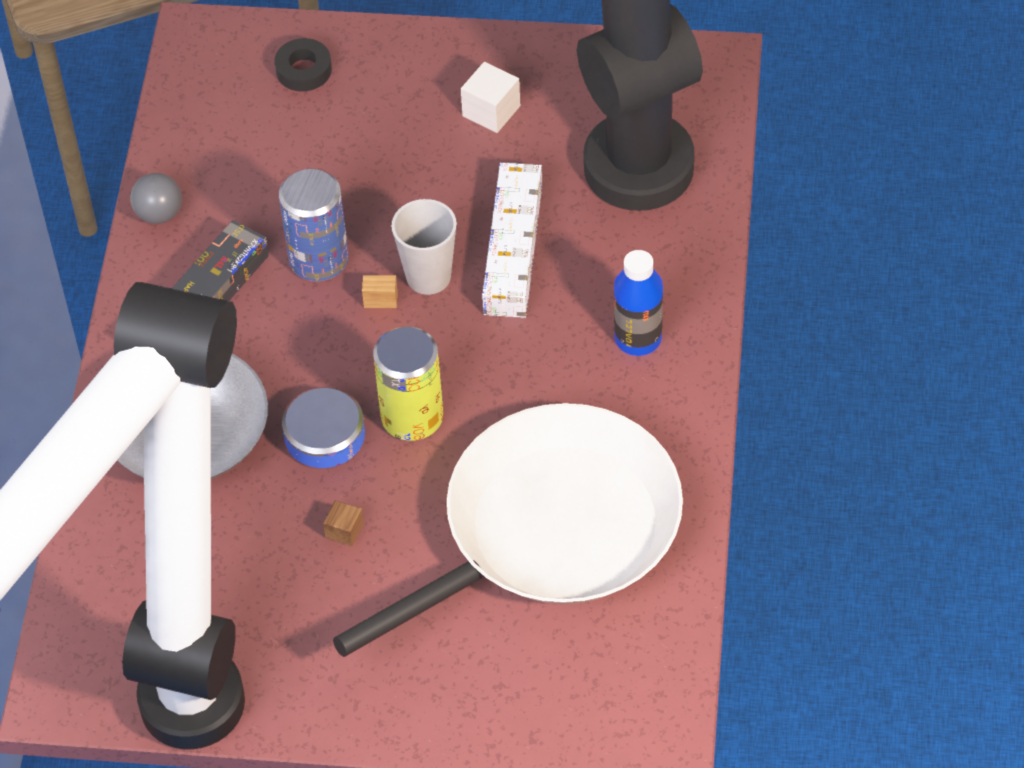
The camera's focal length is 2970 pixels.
Q1. What's the distance to the can at (314, 224) from the camera position? A rough figure will do.
A1. 3.2 m

Q2. Find the real distance, not the image one, between the can at (314, 224) and the pan at (550, 512). A rough figure will do.
A2. 0.4 m

Q3. Would you say the can at (314, 224) is wider than 0.033 m? True or false?
A3. True

